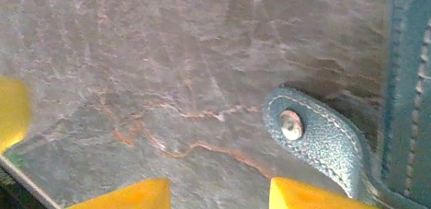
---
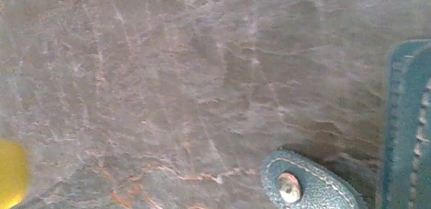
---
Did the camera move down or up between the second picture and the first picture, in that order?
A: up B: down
B: down
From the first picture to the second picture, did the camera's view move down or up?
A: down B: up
B: up
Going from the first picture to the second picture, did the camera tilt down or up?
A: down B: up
B: up
